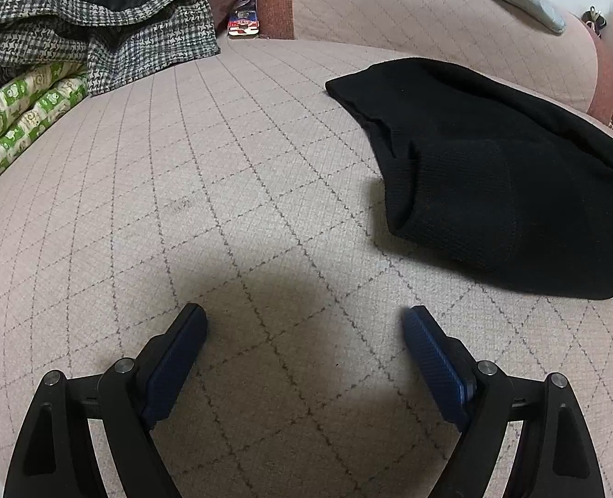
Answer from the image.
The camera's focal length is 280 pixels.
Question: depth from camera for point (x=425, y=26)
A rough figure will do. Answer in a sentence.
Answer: Relative to the camera, point (x=425, y=26) sits at a depth of 34 cm.

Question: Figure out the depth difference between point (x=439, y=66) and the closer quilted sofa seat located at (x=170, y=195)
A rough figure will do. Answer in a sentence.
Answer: Point (x=439, y=66) sits deeper in the scene than the quilted sofa seat located at (x=170, y=195), by 6 cm.

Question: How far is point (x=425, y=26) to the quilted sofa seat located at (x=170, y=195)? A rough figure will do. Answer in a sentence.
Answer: The real-world distance between point (x=425, y=26) and the quilted sofa seat located at (x=170, y=195) is approximately 48 cm.

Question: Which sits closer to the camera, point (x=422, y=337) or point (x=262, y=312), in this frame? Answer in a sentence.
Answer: Comparing point (x=422, y=337) and point (x=262, y=312), the smaller distance from the camera belongs to point (x=422, y=337).

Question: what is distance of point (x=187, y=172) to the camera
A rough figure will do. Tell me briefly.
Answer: Point (x=187, y=172) lies at roughly 17 cm from the camera.

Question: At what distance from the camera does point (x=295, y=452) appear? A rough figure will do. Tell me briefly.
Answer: The camera depth at point (x=295, y=452) is 8 cm.

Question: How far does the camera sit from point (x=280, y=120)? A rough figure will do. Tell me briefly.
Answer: The camera depth at point (x=280, y=120) is 21 cm.

